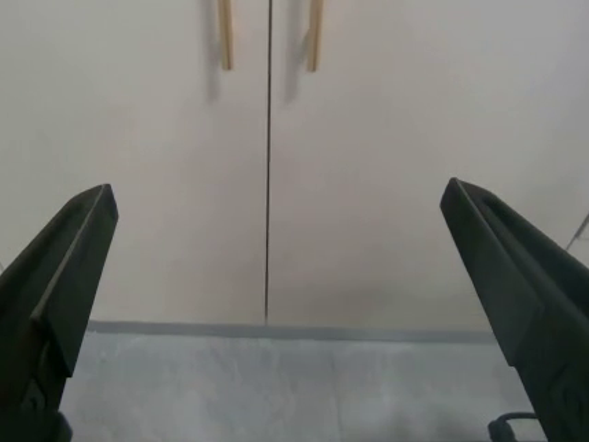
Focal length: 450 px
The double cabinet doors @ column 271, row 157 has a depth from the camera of 20.7 inches.
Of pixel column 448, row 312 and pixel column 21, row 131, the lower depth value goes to pixel column 21, row 131.
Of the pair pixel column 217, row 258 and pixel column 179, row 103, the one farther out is pixel column 217, row 258.
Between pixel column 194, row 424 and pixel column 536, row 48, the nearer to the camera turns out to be pixel column 536, row 48.
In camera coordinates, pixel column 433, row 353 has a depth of 33.3 inches.
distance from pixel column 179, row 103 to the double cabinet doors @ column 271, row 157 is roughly 4.8 inches
